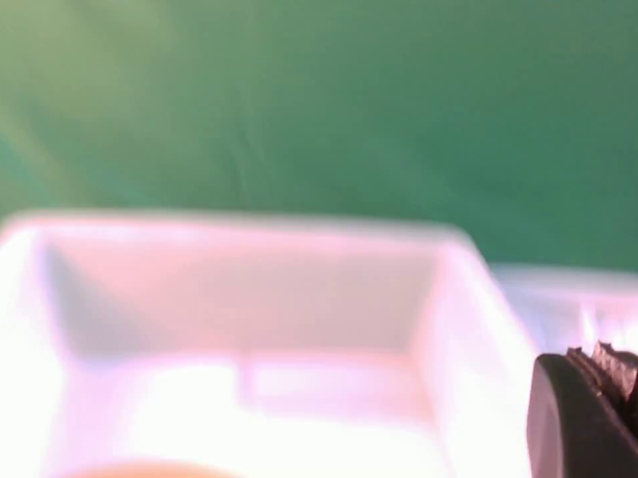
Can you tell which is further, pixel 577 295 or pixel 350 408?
pixel 577 295

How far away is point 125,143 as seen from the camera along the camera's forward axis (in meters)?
0.527

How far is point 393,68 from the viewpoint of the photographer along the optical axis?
492 mm

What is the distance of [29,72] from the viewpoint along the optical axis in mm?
497

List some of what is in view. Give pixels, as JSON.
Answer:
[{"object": "white tub", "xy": [232, 291]}]

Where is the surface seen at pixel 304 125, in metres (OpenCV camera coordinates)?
(-0.013, -0.097, 0.517)

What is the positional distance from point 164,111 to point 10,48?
120 millimetres

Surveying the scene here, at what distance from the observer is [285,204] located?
0.558 metres

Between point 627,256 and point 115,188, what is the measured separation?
1.615ft

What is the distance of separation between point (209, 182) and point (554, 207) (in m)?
0.320

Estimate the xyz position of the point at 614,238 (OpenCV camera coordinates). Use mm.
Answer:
(289, -1, 571)

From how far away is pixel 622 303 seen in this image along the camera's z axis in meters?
0.554

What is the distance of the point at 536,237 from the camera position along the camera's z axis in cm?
57.3

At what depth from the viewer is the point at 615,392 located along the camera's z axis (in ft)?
0.322

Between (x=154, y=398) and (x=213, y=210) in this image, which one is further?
(x=213, y=210)

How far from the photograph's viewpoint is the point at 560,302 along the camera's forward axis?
1.838 ft

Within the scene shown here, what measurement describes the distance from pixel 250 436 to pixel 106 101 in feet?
0.960
